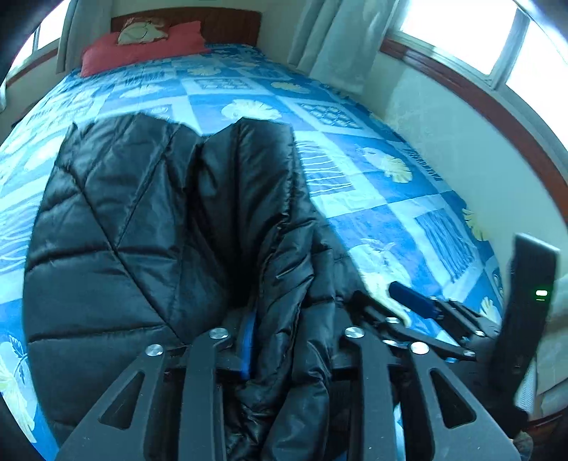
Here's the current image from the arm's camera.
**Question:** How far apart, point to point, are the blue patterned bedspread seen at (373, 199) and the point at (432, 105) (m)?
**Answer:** 0.498

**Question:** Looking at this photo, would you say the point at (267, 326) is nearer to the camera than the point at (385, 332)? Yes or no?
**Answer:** yes

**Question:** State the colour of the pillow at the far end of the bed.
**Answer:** The pillow is red.

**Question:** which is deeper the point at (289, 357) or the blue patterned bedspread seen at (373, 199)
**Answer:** blue patterned bedspread seen at (373, 199)

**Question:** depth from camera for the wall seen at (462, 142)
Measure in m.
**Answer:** 0.444

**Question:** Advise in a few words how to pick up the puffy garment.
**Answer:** Grip a fold of fabric gently.

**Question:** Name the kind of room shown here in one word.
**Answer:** Bedroom

